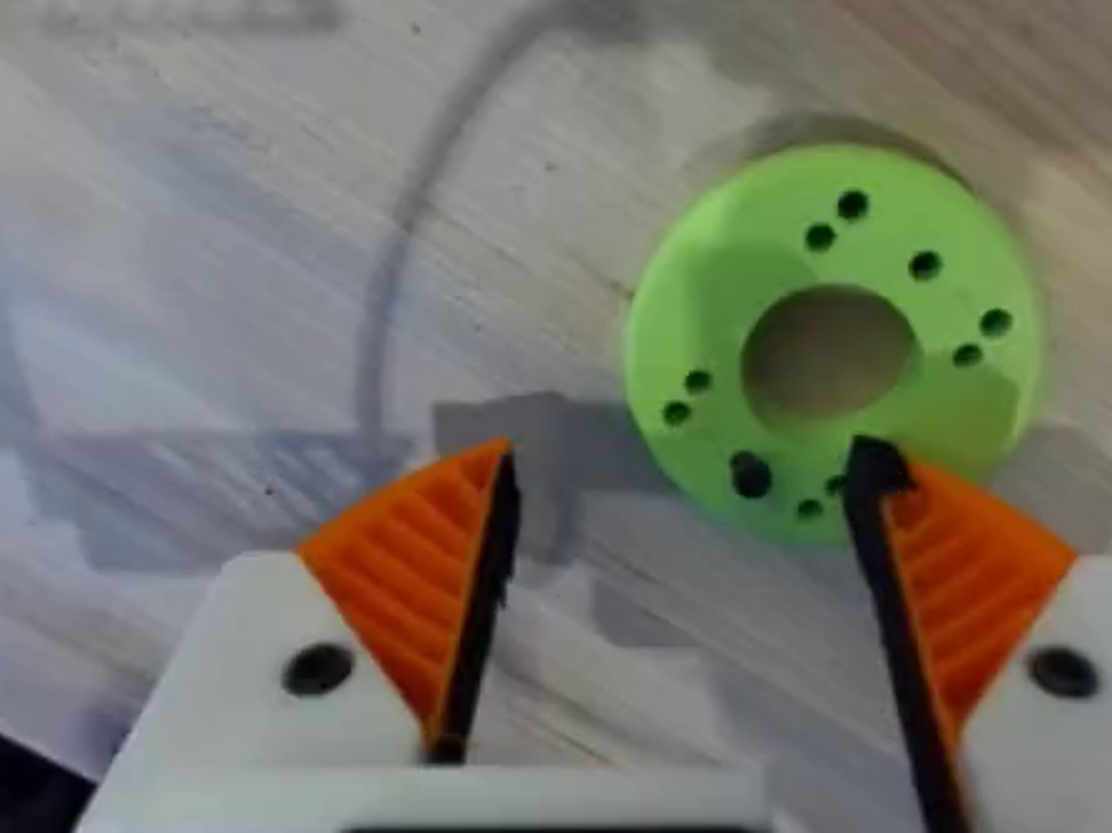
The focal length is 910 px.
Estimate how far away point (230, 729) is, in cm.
13.5
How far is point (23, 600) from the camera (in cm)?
26.4
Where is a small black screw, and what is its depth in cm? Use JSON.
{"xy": [319, 667], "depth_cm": 14.9}
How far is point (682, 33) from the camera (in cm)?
18.6
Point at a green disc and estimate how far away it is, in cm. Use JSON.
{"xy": [844, 220], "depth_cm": 18.0}
